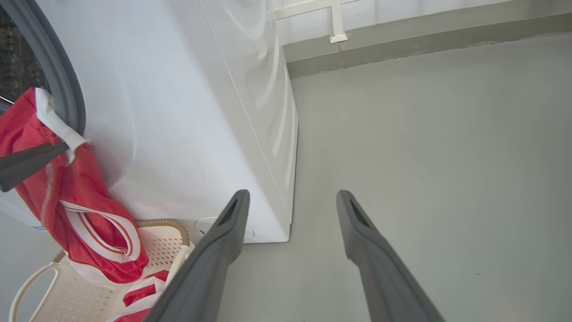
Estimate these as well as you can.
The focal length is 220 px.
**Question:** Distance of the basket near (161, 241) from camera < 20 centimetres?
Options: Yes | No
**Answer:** No

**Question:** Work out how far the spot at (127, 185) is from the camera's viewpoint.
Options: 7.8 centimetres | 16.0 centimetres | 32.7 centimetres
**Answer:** 32.7 centimetres

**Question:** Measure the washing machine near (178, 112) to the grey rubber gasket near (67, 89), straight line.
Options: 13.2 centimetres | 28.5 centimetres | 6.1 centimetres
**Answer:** 13.2 centimetres

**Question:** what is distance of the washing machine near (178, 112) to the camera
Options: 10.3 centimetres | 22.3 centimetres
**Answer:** 22.3 centimetres

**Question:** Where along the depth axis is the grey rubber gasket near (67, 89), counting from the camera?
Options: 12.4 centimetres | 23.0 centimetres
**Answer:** 23.0 centimetres

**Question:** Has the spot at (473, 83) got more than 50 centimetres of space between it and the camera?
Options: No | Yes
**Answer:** Yes

